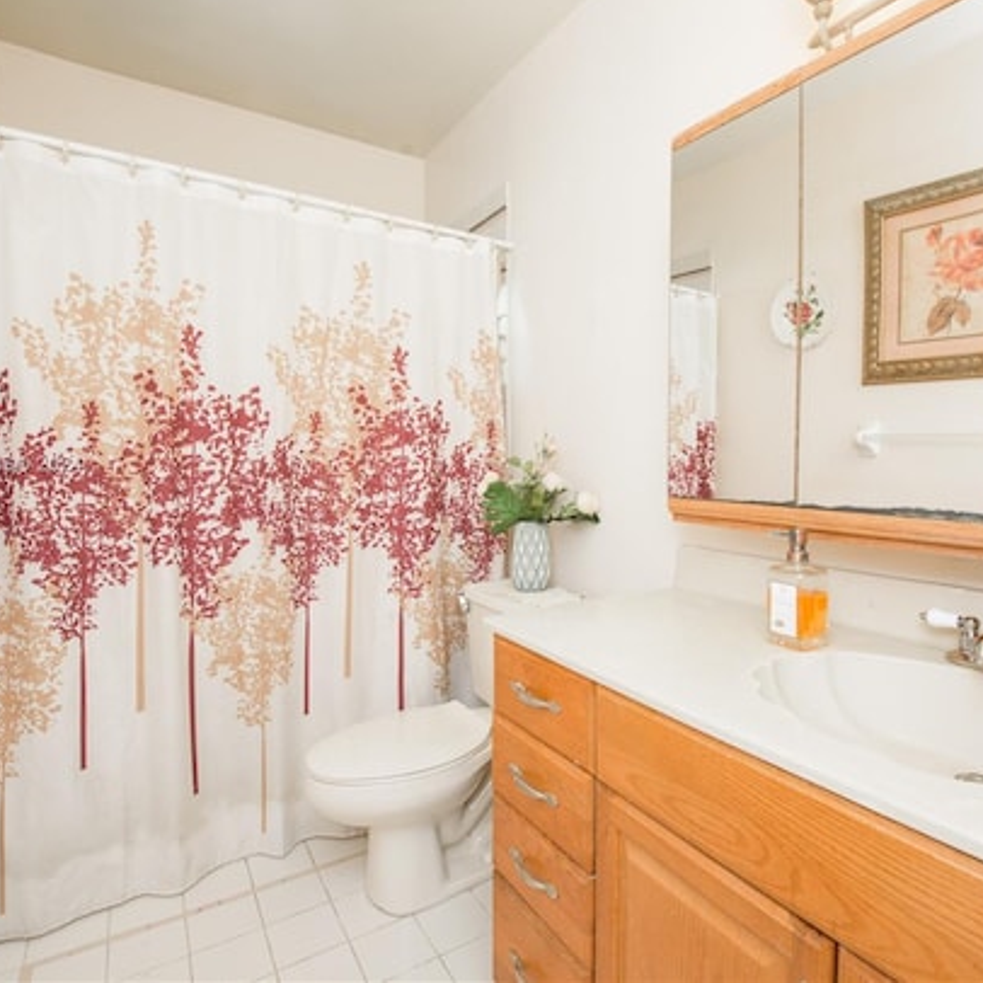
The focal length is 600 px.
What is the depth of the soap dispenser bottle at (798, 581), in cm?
102.8
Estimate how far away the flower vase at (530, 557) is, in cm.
177.3
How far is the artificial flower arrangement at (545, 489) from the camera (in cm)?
180.2
